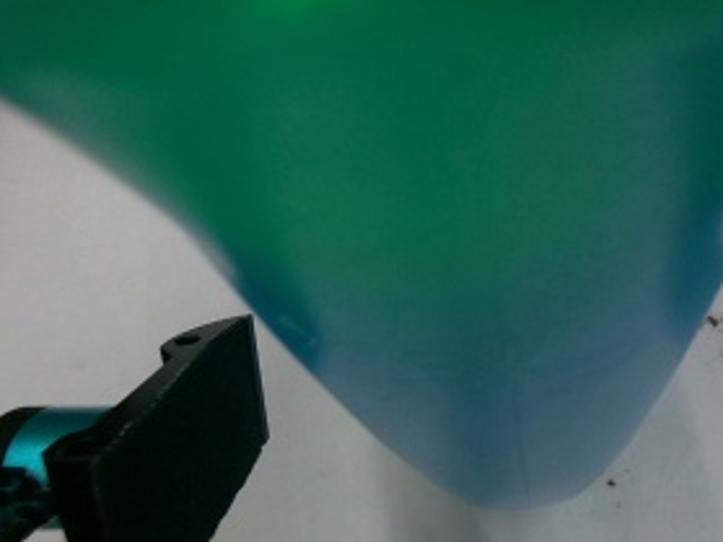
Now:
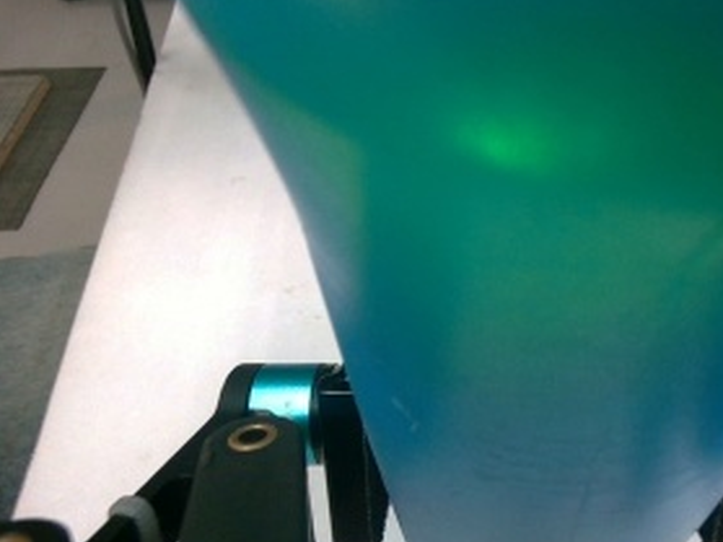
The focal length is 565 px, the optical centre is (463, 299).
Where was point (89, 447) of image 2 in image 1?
[18, 364]
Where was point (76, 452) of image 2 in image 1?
[6, 371]
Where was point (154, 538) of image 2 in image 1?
on the gripper
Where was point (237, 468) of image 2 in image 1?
on the gripper
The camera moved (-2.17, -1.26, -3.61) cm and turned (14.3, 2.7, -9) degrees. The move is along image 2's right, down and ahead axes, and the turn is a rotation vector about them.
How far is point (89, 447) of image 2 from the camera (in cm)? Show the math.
Same point in image 1: (18, 364)
Lens distortion: small
Corrected for the turn = (18, 364) rotated by (-14.3, -2.7, 9) degrees = (-66, 438)
Shift in x = -66 - 89 = -155 px
Pixels from centre = -66 - 463 = -529 px
Depth = (focal length × move right - pixels from centre × move ahead) / shift = (565 × (-2.17) - (-529) × (-3.61)) / (-155) = (-1226.05 - 1909.69) / (-155) = -3135.74 / (-155) = 20.2 cm
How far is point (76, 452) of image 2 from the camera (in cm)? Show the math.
Same point in image 1: (6, 371)
Lens distortion: small
Corrected for the turn = (6, 371) rotated by (-14.3, -2.7, 9) degrees = (-83, 444)
Shift in x = -83 - 76 = -159 px
Pixels from centre = -83 - 463 = -546 px
Depth = (focal length × move right - pixels from centre × move ahead) / shift = (565 × (-2.17) - (-546) × (-3.61)) / (-159) = (-1226.05 - 1971.06) / (-159) = -3197.11 / (-159) = 20.1 cm
